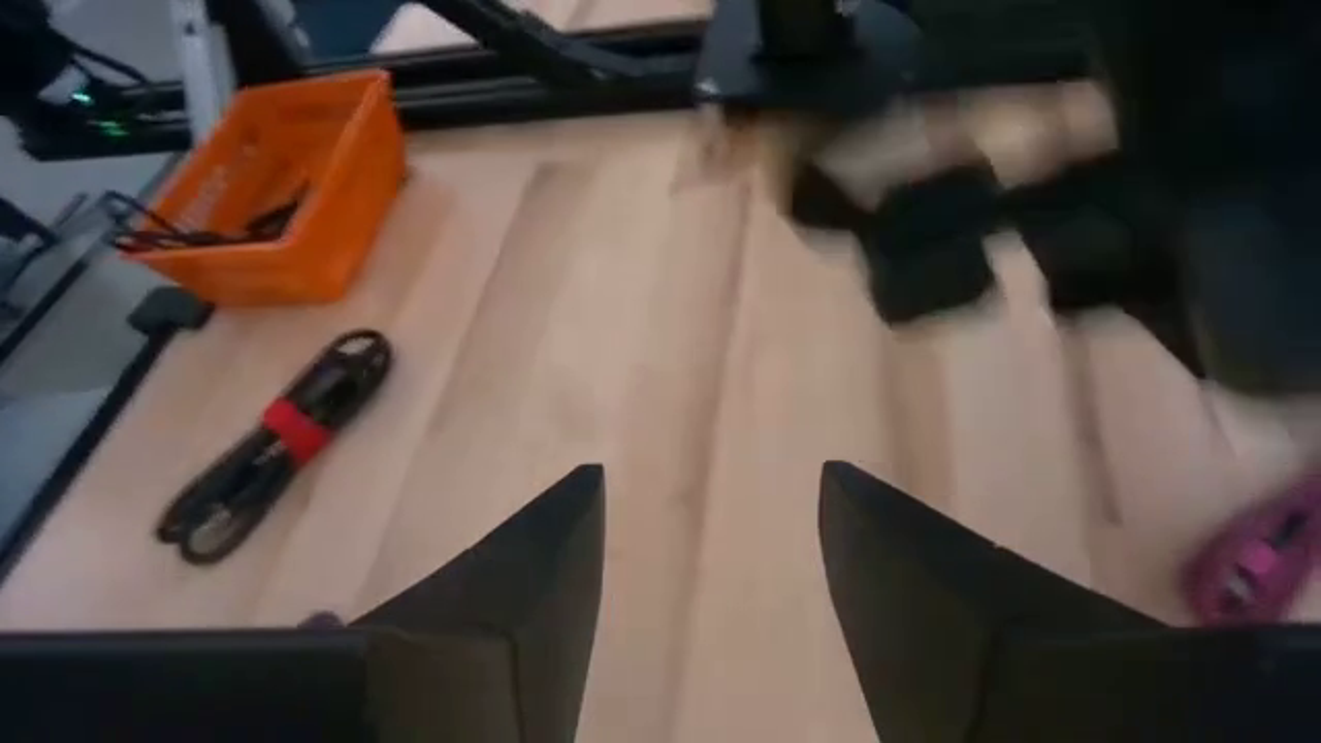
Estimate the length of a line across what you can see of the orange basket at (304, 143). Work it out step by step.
Real size: about 16.4 cm
Edge pixels: (215, 303), (349, 73)
Size in the image = sqrt((349 - 215)^2 + (303 - 73)^2) = 266 px
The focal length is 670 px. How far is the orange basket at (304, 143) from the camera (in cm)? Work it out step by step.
Depth = focal length * real size / size in the image = 670 * 16.4 / 266 = 41.3 cm
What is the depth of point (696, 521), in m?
0.264
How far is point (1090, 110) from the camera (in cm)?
34.5
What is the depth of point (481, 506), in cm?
28.8
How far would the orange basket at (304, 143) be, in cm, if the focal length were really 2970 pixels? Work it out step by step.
Depth = focal length * real size / size in the image = 2970 * 16.4 / 266 = 183.1 cm
